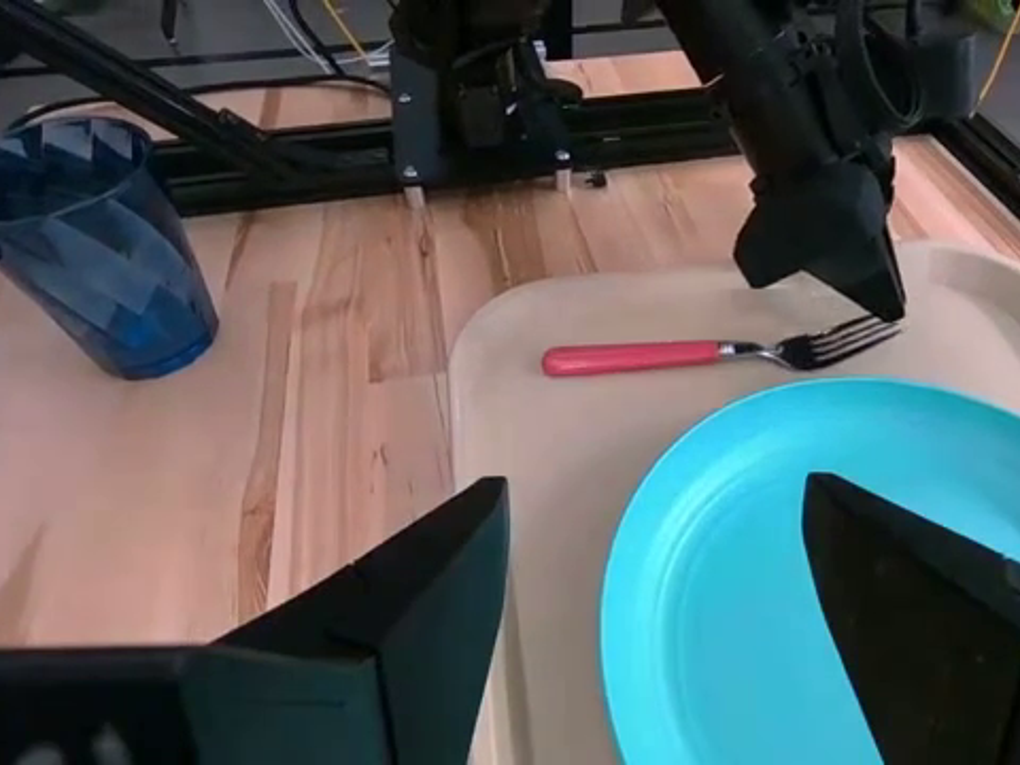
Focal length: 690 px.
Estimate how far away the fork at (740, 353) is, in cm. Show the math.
True size ≈ 20.0 cm
Opposite edges: (545, 372), (889, 339)
Apparent size = √((889 - 545)² + (372 - 339)²) = 346 px
Distance = focal length × true size / apparent size = 690 × 20.0 / 346 = 39.9 cm
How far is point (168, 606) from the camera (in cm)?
29.1
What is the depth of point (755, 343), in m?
0.390
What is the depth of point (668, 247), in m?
0.454
